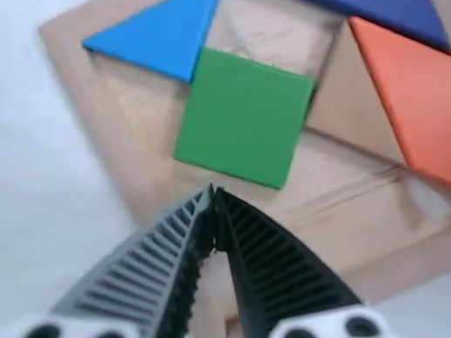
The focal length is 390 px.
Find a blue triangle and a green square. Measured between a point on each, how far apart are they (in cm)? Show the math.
Blue triangle: pixel (161, 38), depth ≈ 11.5 cm
Green square: pixel (246, 111), depth ≈ 11.7 cm
Offset in the image plane ≈ 3.3 cm
Depth offset = 11.7 − 11.5 = 0.2 cm
Distance = √(offset in the image plane² + depth offset²) = √(3.3² + 0.2²) = 3.3 cm
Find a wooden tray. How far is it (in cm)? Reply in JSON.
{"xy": [346, 201], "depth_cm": 12.6}
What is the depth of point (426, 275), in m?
0.125
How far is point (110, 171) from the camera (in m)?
0.124
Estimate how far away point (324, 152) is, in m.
0.125
